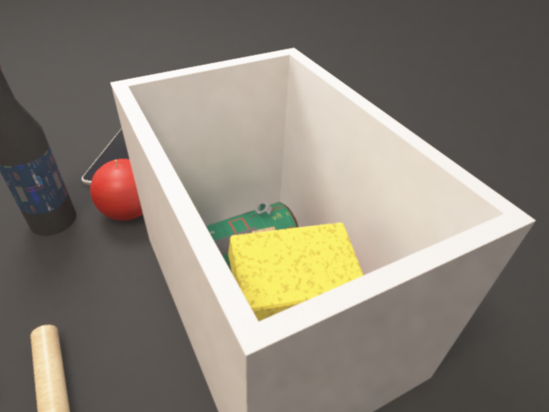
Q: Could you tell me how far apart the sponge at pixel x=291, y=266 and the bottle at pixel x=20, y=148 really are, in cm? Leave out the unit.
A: 32.8
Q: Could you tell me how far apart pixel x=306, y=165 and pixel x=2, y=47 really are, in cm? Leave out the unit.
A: 91.5
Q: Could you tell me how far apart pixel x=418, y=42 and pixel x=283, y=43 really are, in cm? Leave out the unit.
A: 35.3
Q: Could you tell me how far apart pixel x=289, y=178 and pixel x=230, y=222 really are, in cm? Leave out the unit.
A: 11.4
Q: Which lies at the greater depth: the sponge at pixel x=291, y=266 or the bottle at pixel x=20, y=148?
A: bottle
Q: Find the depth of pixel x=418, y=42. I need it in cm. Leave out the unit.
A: 105.9
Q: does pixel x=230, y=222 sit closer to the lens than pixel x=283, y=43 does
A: Yep
